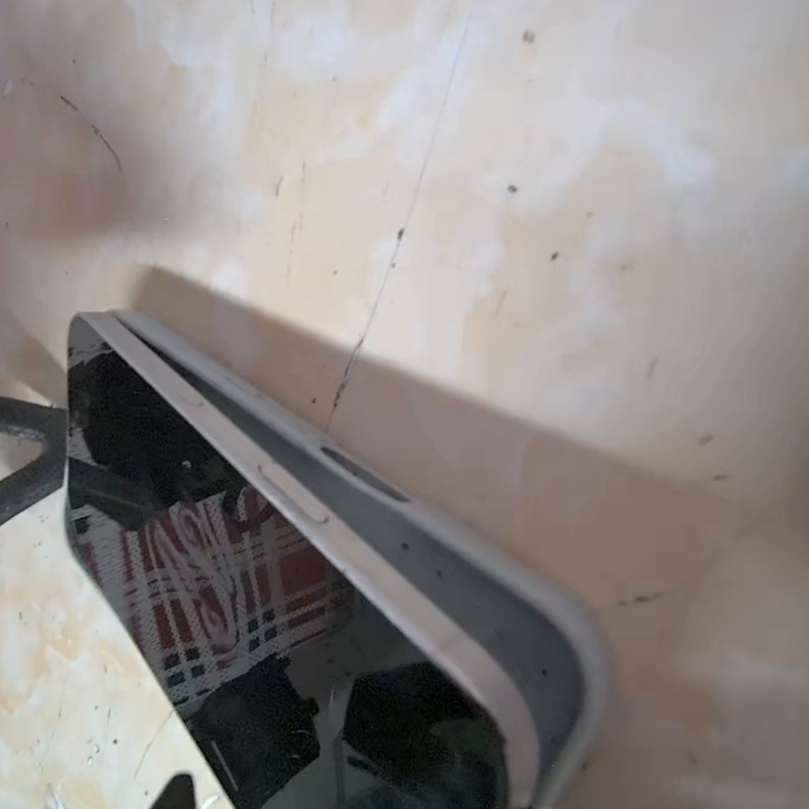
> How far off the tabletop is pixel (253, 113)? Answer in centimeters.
It's 0.0 centimeters up.
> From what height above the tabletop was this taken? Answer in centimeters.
It's 9.8 centimeters up.
